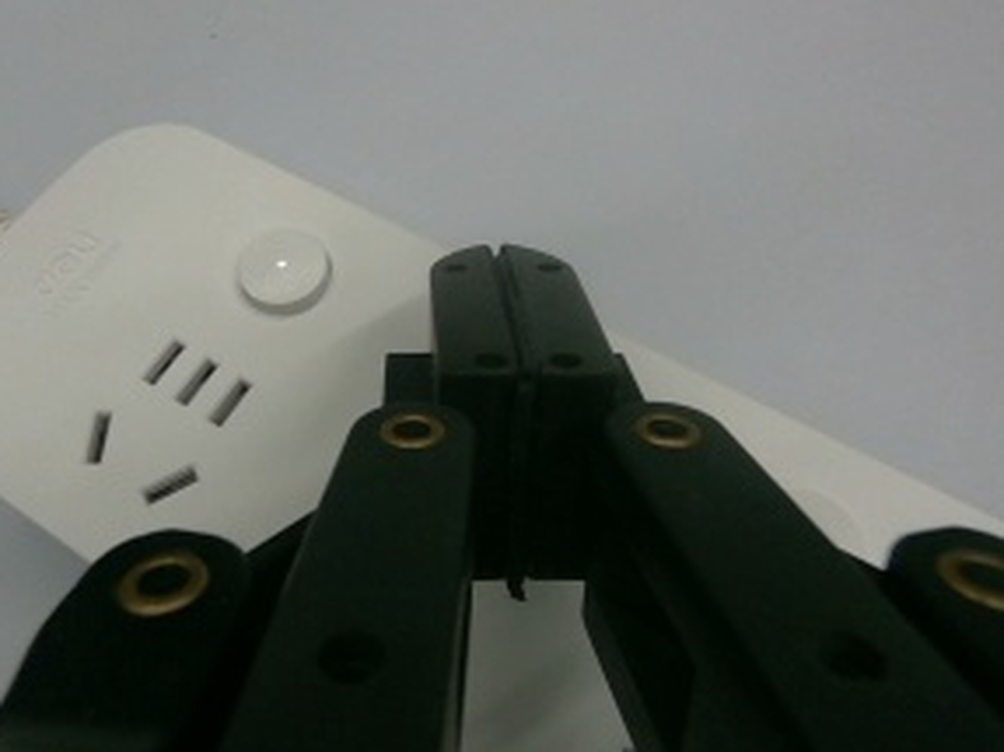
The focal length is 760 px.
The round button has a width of 0.6 in.
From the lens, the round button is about 4.6 in away.
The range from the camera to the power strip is 4.5 in.
